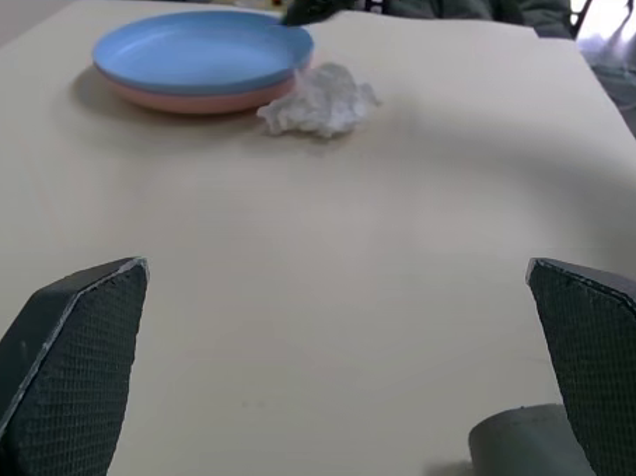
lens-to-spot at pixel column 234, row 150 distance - 40.2 centimetres
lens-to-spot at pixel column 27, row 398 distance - 5.9 centimetres
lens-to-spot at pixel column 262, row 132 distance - 42.4 centimetres
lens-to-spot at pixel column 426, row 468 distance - 21.7 centimetres
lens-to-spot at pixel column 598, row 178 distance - 39.3 centimetres
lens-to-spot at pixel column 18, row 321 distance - 6.9 centimetres
